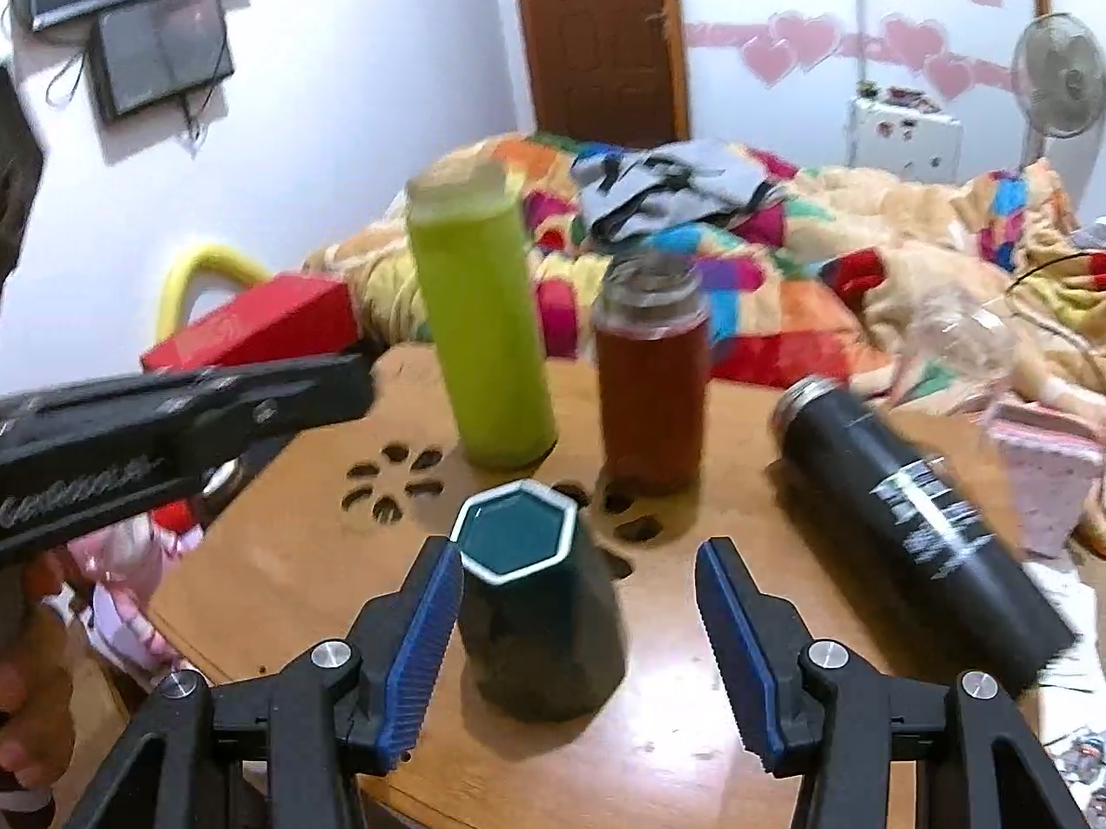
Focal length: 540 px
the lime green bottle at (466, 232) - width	5.9 cm
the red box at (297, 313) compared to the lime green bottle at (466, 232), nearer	the lime green bottle
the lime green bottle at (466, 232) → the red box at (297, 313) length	45.6 cm
